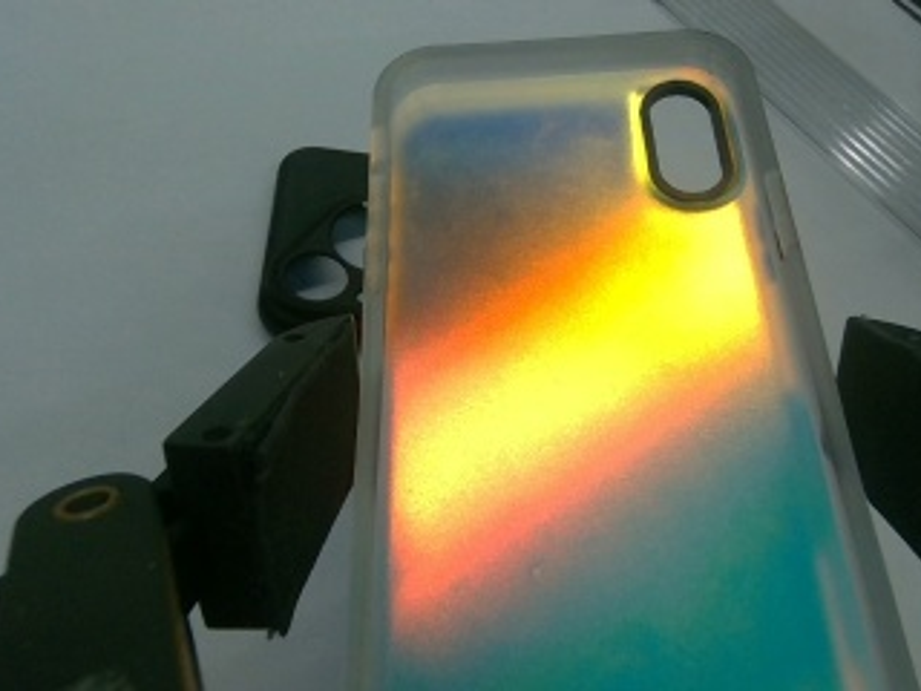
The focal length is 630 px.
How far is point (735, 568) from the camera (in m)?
0.077
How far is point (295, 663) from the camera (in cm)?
14.1
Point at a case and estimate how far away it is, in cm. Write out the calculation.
Position in the image: (600, 418)
Endpoints: (364, 361), (827, 361)
Size in the image = 827 - 364 = 463 px
Actual size ≈ 6.6 cm
Distance = focal length × actual size / size in the image = 630 × 6.6 / 463 = 9.0 cm
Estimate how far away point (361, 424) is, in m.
0.086
